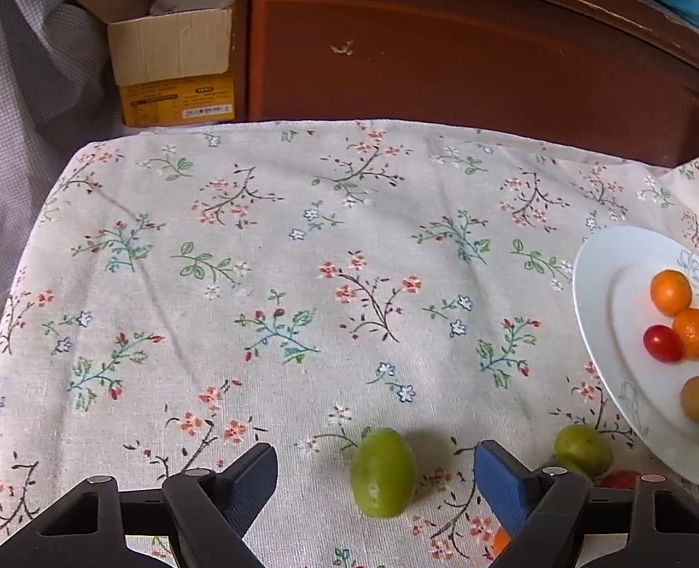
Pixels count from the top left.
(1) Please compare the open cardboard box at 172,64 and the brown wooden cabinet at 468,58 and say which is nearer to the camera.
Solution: brown wooden cabinet
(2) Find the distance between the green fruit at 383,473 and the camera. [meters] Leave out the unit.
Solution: 0.156
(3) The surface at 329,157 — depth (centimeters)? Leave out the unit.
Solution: 30.6
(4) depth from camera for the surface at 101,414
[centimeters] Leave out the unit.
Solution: 17.8
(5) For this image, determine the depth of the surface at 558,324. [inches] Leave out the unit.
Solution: 9.6
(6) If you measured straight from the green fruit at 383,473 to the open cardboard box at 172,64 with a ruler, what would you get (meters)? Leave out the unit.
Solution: 0.413
